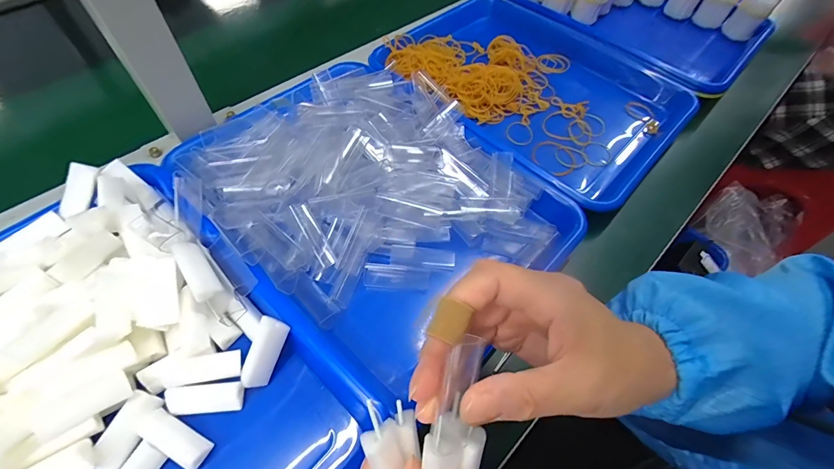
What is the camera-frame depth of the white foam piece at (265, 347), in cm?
25.7
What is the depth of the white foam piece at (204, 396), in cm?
25.2
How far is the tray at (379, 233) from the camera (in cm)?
33.1
